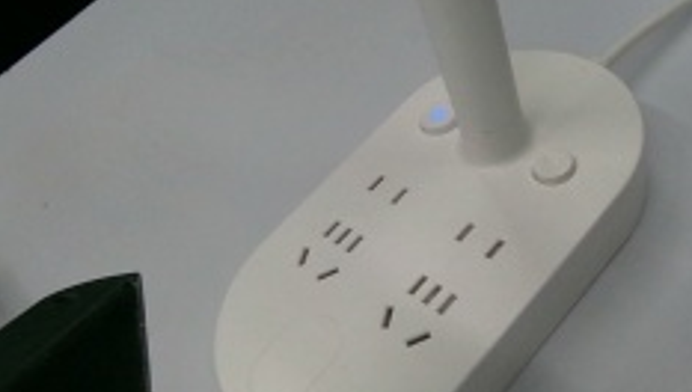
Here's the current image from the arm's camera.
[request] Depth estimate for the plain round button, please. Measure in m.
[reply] 0.212 m.
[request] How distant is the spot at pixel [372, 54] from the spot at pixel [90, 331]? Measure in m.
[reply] 0.282 m.
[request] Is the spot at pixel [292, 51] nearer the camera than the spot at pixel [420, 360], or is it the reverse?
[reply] The spot at pixel [420, 360].
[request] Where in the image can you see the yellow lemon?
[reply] I can't see the yellow lemon here.
